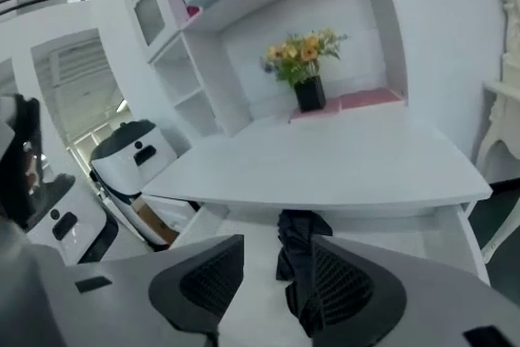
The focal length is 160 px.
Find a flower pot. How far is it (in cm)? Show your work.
Location: (310, 95)
Edge pixels: (296, 98), (322, 91)
Apparent span = sqrt((322 - 296)**2 + (98 - 91)**2) = 27 px
True span ~ 9.5 cm
Distance from the camera = focal length * true span / apparent span = 160 * 9.5 / 27 = 56.3 cm
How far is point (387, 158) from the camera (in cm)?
26.4
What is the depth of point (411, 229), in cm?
24.6
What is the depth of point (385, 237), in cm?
25.8
